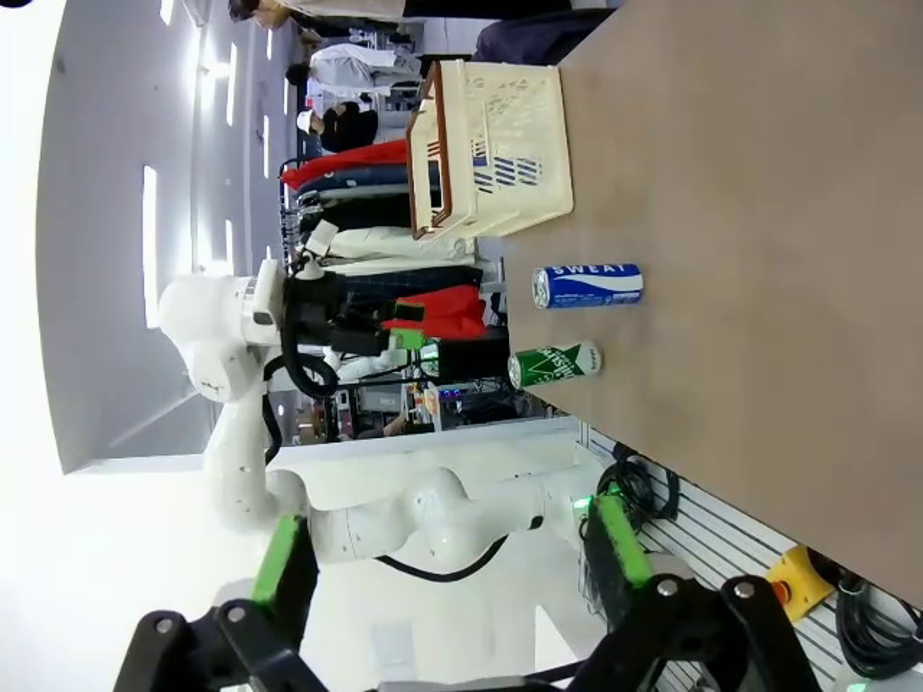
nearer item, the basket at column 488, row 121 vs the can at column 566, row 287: The can.
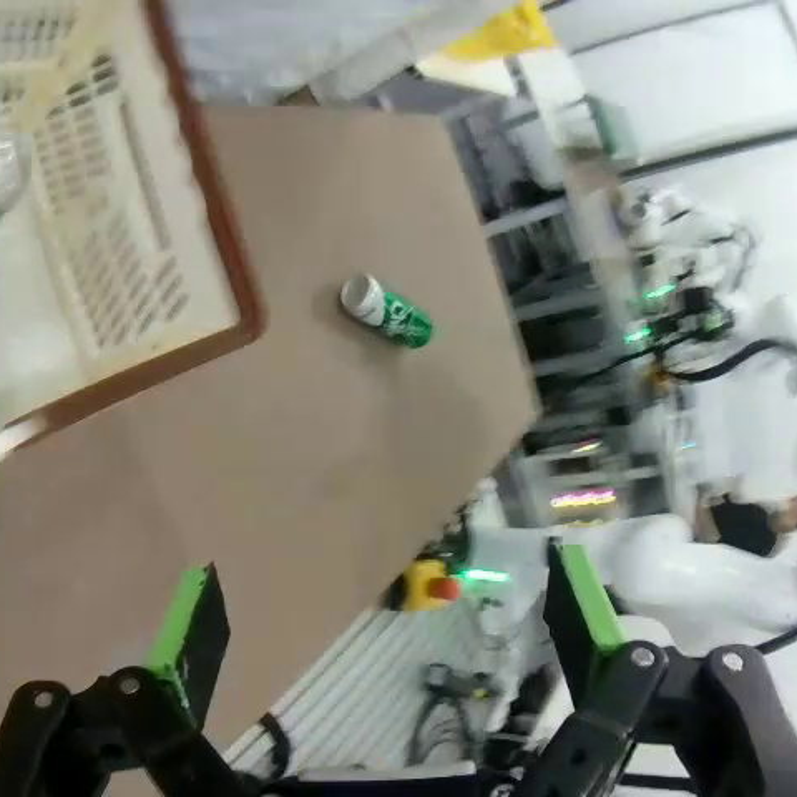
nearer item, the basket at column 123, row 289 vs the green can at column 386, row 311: The basket.
